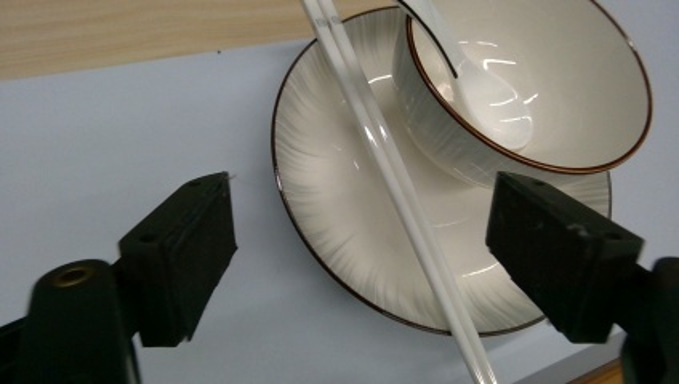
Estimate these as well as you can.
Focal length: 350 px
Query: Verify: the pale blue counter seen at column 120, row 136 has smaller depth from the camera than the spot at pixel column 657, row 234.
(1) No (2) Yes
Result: 2
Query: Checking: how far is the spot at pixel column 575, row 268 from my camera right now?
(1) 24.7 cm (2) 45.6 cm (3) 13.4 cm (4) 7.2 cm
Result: 4
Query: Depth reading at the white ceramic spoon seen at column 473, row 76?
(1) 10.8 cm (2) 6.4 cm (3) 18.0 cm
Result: 3
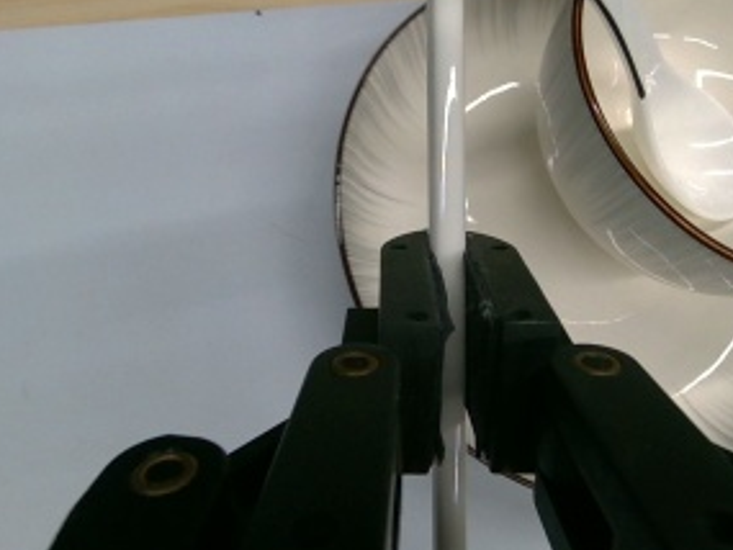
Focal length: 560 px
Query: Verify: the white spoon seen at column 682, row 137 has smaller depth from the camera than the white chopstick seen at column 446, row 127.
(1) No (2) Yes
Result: 1
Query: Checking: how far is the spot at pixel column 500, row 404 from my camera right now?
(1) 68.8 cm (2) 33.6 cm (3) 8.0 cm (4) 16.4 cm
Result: 3
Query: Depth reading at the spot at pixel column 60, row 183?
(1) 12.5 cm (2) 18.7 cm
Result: 2
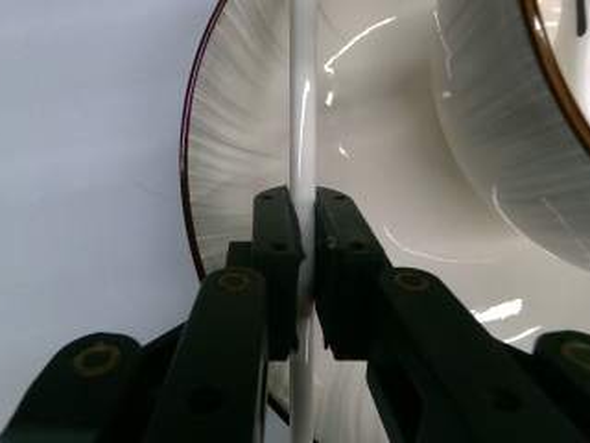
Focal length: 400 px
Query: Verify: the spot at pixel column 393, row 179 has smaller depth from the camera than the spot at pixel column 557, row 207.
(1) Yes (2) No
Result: 2
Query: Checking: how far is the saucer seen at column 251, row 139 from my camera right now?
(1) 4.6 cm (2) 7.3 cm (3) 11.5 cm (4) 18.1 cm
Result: 3
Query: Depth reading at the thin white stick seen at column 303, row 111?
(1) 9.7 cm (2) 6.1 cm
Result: 1
